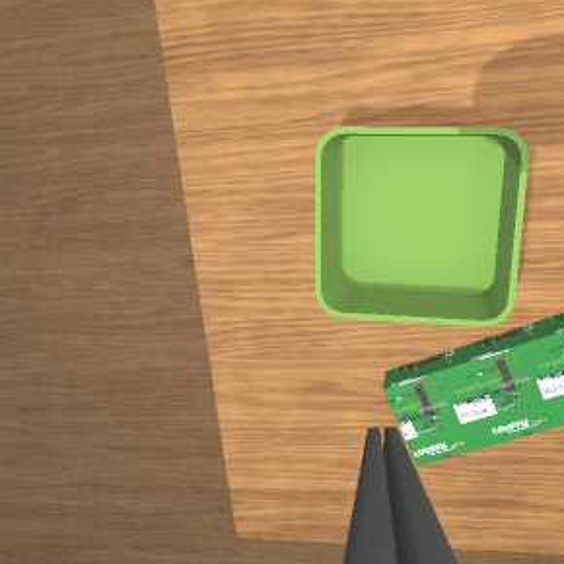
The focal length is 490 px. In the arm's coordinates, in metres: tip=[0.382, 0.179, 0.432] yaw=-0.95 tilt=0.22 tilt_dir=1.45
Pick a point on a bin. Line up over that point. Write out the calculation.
Bin: at (419, 222)
Going straight down, the gripper lands at: (410, 223)
Gap right in the picture: about 0.008 m
Gap up in the picture: about 0.001 m
Picture right, in the arm's axes = (cos(yaw), sin(yaw)) = (cos(-0.95), sin(-0.95)) = (0.582, -0.813)
Picture up, in the arm's axes = (-sin(yaw), cos(yaw)) = (0.813, 0.582)
Move = gap right * picture right + gap up * picture up = 0.008 * (0.582, -0.813) + 0.001 * (0.813, 0.582) = (0.005, -0.006) m
New position = tip + move = (0.382, 0.179) + (0.005, -0.006) = (0.387, 0.173) m
Length of the move = sqrt(0.005^2 + (-0.006)^2) = 0.008 m
Lined up already (within 0.02 m)? 0.008 < 0.02, so yes
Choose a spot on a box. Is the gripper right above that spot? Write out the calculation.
Box: at (504, 387)
Going straight down, the gripper lands at: (410, 223)
Gap right in the picture: about 0.089 m
Gap up in the picture: about -0.149 m
Picture right, in the arm's axes = (cos(yaw), sin(yaw)) = (cos(-0.95), sin(-0.95)) = (0.582, -0.813)
Picture up, in the arm's axes = (-sin(yaw), cos(yaw)) = (0.813, 0.582)
Move = gap right * picture right + gap up * picture up = 0.089 * (0.582, -0.813) + (-0.149) * (0.813, 0.582) = (-0.069, -0.159) m
New position = tip + move = (0.382, 0.179) + (-0.069, -0.159) = (0.313, 0.020) m
Length of the move = sqrt((-0.069)^2 + (-0.159)^2) = 0.173 m
Lined up (within 0.02 m)? 0.173 >= 0.02, so no
